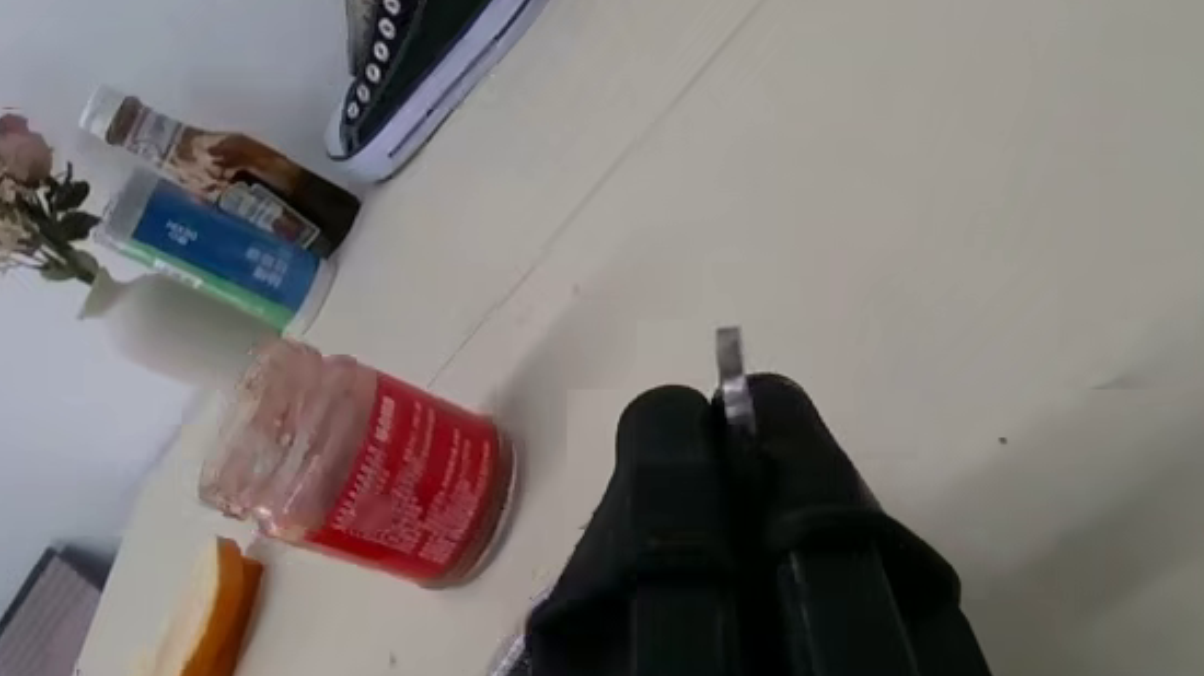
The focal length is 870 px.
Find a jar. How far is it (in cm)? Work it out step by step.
Pixel: (353, 464)
Edges: (228, 412), (499, 525)
Apparent size = √((499 - 228)² + (525 - 412)²) = 294 px
Real size ≈ 8.5 cm
Depth = focal length × real size / apparent size = 870 × 8.5 / 294 = 25.2 cm
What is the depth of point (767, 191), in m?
0.226
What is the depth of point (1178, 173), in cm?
13.5
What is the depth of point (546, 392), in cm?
27.6
